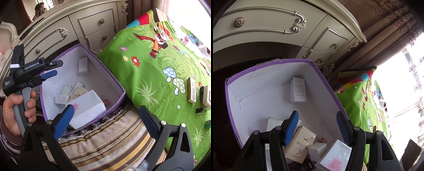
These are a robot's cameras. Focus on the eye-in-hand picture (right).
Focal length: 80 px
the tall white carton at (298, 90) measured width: 5.0 centimeters
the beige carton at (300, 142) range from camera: 17.1 centimeters
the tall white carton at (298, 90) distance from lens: 25.2 centimeters
